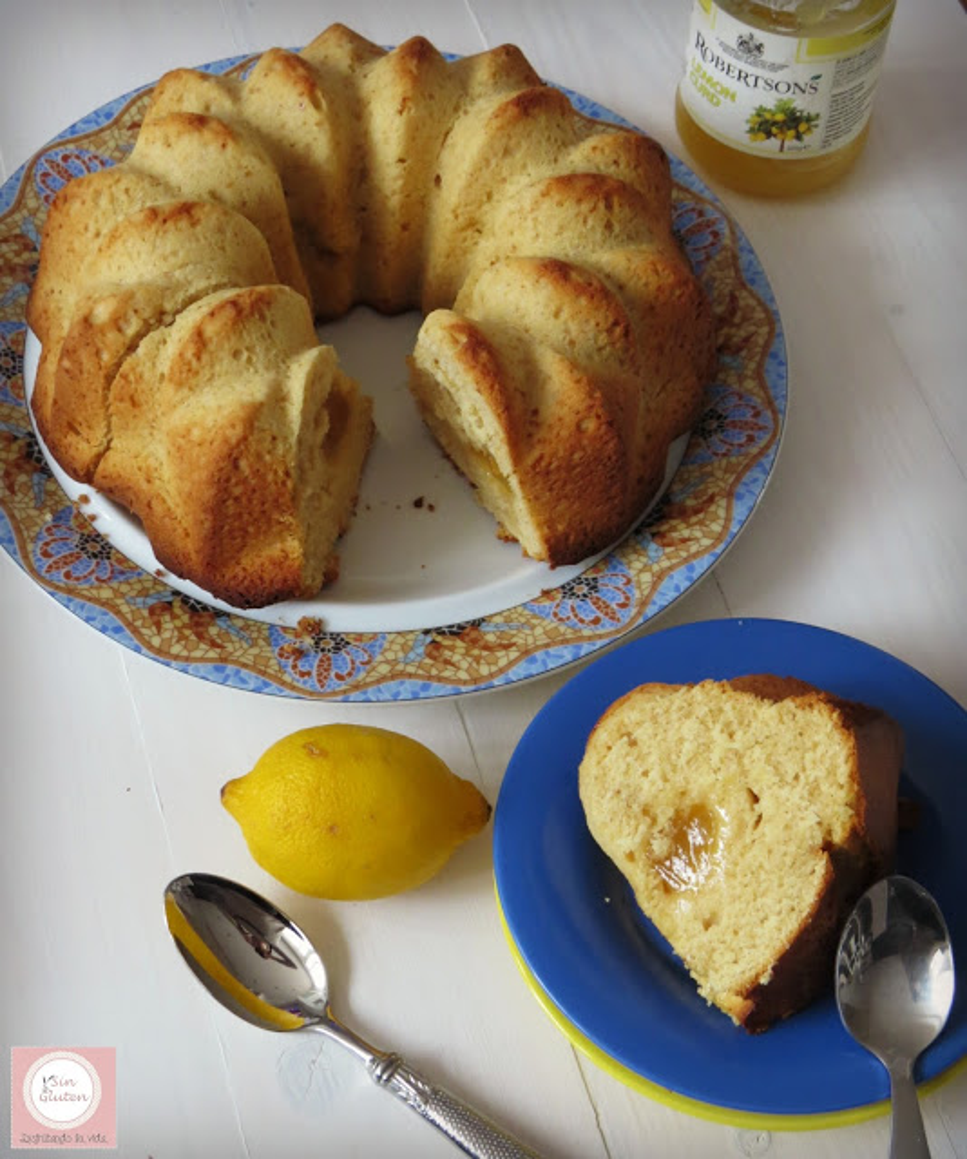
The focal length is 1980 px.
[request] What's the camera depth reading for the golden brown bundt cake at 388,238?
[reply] 29.6 inches
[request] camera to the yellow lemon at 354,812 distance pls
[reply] 23.4 inches
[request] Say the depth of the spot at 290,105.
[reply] 28.4 inches
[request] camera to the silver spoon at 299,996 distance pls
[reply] 23.9 inches
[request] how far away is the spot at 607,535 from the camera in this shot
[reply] 27.0 inches
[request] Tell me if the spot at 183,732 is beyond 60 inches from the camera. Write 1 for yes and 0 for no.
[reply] 0
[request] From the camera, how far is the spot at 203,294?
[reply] 26.6 inches
